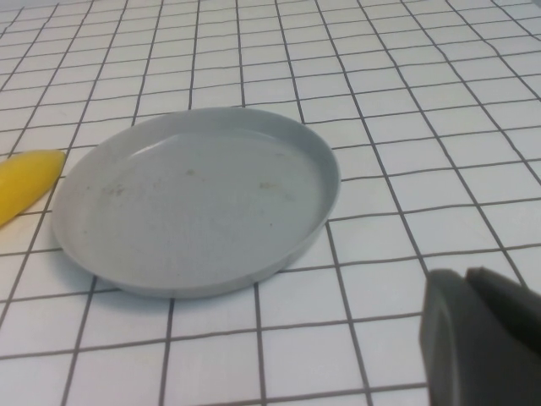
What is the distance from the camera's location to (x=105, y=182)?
0.380 meters

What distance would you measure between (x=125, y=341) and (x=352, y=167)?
0.651ft

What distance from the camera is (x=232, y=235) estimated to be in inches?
12.97

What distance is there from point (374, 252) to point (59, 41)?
1.502 ft

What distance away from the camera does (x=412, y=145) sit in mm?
391

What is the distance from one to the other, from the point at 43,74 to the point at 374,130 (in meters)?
0.342

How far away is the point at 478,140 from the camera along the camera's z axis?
15.29 inches

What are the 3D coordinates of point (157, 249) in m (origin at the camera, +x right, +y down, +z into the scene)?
(-0.070, 0.023, 0.325)

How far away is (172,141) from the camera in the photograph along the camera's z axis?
41.2 centimetres

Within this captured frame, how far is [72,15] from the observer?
25.14 inches

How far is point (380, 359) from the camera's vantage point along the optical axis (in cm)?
26.0

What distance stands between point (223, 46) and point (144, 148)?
19.1 centimetres

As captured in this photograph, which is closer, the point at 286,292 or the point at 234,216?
the point at 286,292

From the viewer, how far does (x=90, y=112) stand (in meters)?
0.464

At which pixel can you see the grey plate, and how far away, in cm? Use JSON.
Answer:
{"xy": [195, 204], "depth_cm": 35.5}

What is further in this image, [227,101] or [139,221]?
[227,101]

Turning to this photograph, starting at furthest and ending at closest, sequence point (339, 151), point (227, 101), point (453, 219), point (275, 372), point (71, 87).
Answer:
point (71, 87), point (227, 101), point (339, 151), point (453, 219), point (275, 372)

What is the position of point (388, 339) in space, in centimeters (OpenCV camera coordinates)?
(6.2, 6.5, 26.8)
